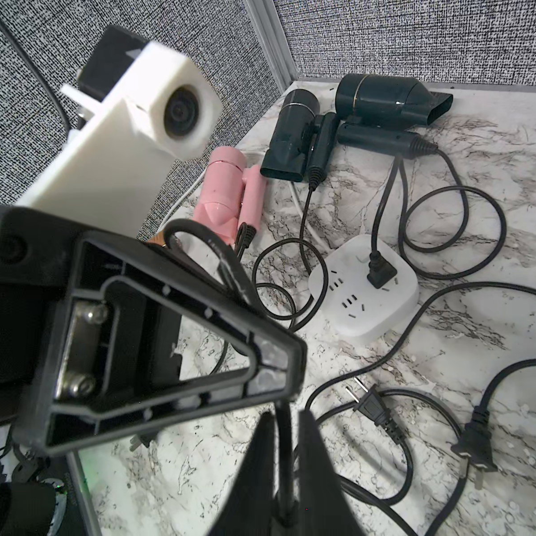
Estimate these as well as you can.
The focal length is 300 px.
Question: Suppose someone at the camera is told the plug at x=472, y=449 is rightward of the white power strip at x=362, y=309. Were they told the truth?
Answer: yes

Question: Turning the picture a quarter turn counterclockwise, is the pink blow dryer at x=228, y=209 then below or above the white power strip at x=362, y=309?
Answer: below

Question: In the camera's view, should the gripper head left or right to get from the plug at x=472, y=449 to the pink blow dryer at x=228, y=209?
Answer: left

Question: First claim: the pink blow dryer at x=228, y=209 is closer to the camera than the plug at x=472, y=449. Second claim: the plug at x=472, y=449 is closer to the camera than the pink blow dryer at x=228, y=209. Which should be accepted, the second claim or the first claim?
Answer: the second claim

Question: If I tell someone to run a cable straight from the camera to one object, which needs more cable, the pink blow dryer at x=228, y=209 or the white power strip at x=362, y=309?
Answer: the pink blow dryer

